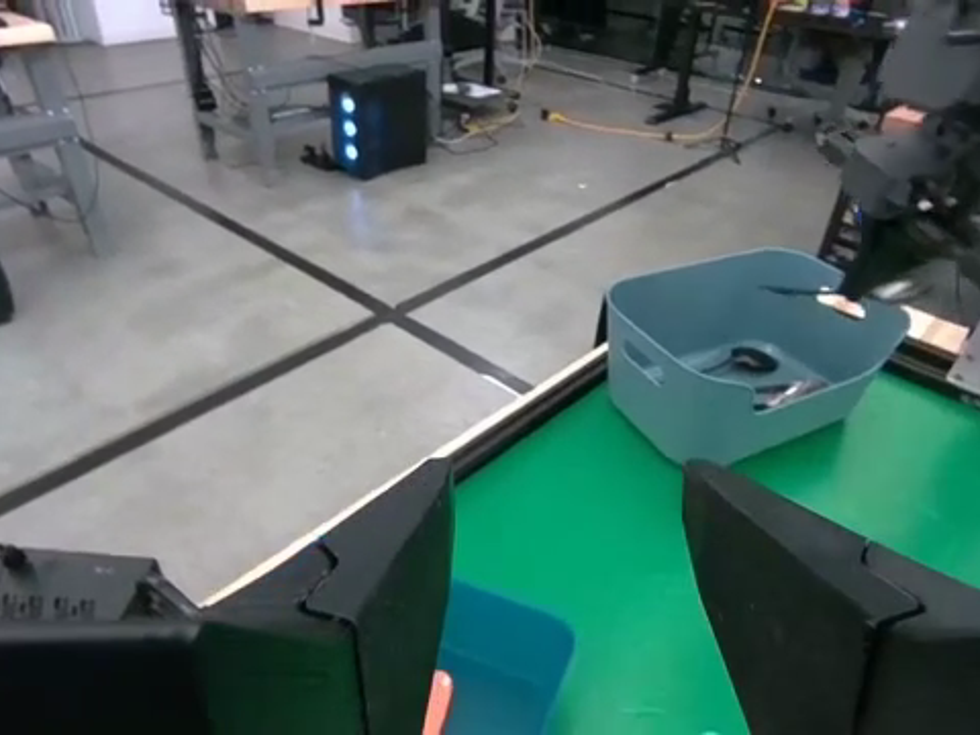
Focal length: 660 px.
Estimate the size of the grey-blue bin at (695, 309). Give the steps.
Physical size ≈ 29.3 cm
Opposite edges: (611, 386), (908, 320)
Size in the image = √((908 - 611)² + (386 - 320)²) = 304 px
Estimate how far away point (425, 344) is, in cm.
218.5
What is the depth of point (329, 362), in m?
2.082
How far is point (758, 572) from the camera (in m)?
0.080
